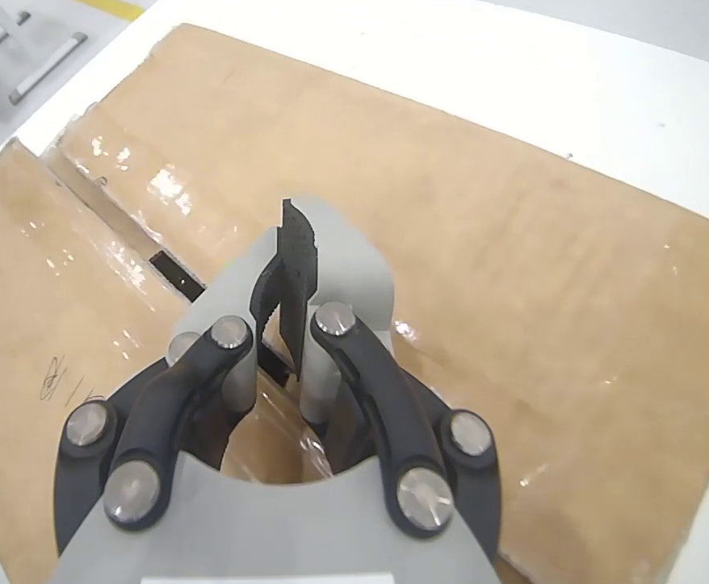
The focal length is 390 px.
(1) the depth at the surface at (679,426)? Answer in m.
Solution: about 0.110 meters
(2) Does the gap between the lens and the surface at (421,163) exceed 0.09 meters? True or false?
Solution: true
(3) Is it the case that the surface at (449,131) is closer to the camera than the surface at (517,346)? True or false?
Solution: false
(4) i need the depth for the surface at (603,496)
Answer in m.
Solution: about 0.107 meters
